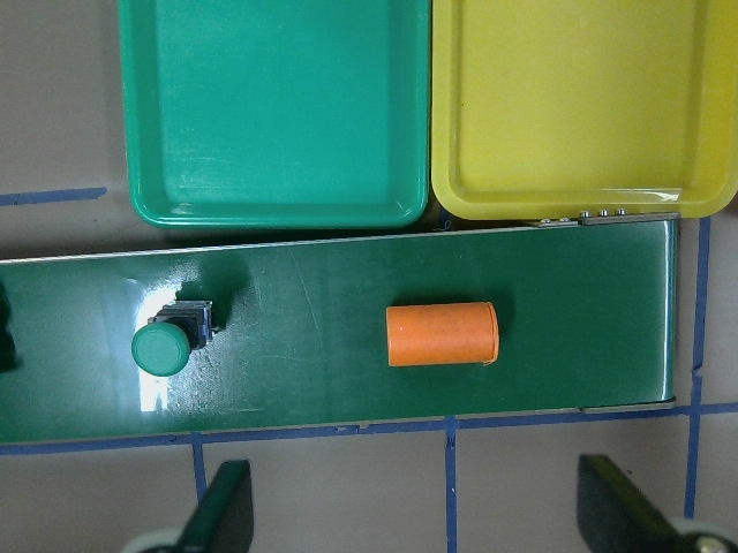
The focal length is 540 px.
Is pulling the orange cylinder at pixel (x=450, y=333) to the right in the photo a way to move it away from the green button at pixel (x=159, y=346)?
(A) no (B) yes
B
If the gripper moves left in the camera's view, relative to the green button at pixel (x=159, y=346) is it heading away from it or toward it?
(A) away from it (B) toward it
B
With the camera's rightward direction counted as positive, is the sideways correction the gripper needs to line up with the orange cylinder at pixel (x=450, y=333) positive or negative?
(A) negative (B) positive
B
